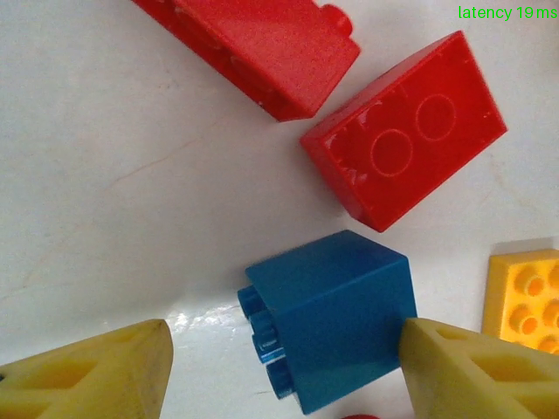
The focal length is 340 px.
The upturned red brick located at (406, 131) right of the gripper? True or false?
True
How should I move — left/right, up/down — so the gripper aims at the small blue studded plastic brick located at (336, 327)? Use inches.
Right by 0.5 in, up by 0.3 in
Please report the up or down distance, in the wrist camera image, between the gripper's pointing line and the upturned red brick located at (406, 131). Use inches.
Up by 2.0 in
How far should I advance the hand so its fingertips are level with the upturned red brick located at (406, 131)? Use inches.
0.9 in
